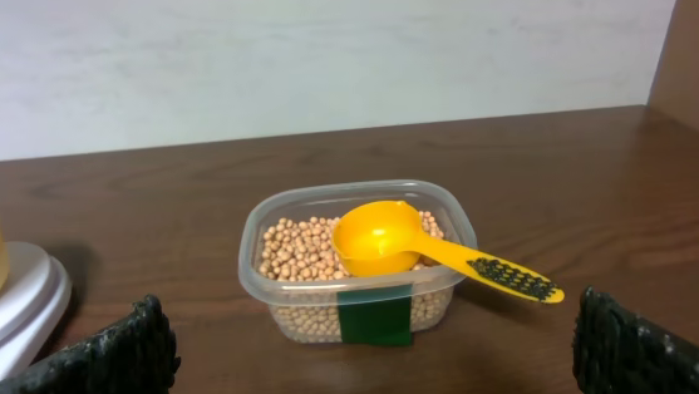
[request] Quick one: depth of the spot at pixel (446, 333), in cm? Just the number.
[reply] 29.1
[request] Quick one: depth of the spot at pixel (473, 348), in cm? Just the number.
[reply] 27.9
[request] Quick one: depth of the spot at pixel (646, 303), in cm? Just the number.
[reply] 29.8
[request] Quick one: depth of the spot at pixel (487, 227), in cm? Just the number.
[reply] 39.3
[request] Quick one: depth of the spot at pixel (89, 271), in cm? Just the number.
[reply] 38.5
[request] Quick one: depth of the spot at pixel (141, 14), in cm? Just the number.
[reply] 51.3
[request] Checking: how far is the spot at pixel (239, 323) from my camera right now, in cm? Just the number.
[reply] 31.6
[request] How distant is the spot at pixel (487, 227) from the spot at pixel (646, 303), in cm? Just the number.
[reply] 14.1
